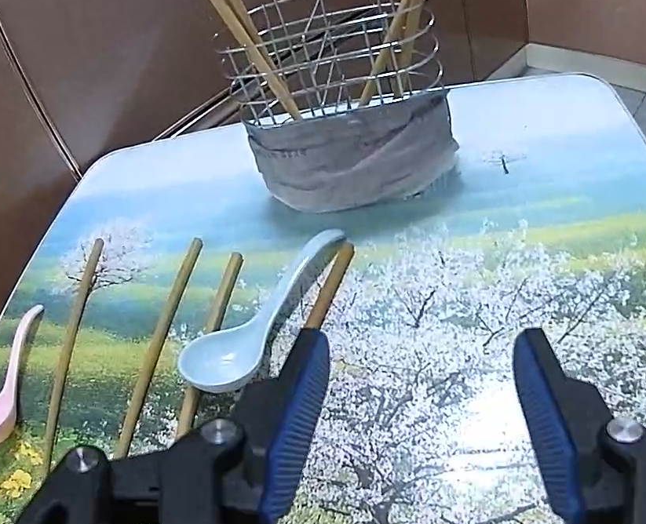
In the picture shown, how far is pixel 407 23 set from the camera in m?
0.276

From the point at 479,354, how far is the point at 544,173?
15.5 centimetres

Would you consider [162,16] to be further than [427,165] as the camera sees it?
Yes

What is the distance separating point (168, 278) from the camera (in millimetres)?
366

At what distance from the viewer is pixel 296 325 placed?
29.8cm

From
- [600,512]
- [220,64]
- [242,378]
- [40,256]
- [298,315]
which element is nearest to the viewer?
[600,512]

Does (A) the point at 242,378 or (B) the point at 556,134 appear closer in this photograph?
(A) the point at 242,378

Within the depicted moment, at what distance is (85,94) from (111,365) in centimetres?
36.5

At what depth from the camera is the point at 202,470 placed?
0.075 metres

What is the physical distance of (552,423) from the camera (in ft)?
0.265

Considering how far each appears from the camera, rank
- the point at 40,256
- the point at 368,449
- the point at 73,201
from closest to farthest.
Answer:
the point at 368,449 < the point at 40,256 < the point at 73,201

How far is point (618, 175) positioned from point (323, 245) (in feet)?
0.707

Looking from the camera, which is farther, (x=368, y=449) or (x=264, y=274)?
(x=264, y=274)

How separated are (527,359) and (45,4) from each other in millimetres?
588

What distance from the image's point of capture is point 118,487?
7.7 centimetres

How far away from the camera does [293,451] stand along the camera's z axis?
0.090 m

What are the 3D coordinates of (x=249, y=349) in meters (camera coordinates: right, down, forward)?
(-0.044, 0.051, 0.280)

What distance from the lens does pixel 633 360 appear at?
207mm

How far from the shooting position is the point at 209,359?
0.274 meters

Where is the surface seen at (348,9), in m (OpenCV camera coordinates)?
(0.030, -0.425, 0.736)

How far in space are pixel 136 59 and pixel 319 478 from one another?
1.748 feet

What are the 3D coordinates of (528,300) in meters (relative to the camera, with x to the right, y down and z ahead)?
(0.115, 0.024, 0.255)

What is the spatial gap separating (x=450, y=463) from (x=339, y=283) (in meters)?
0.136
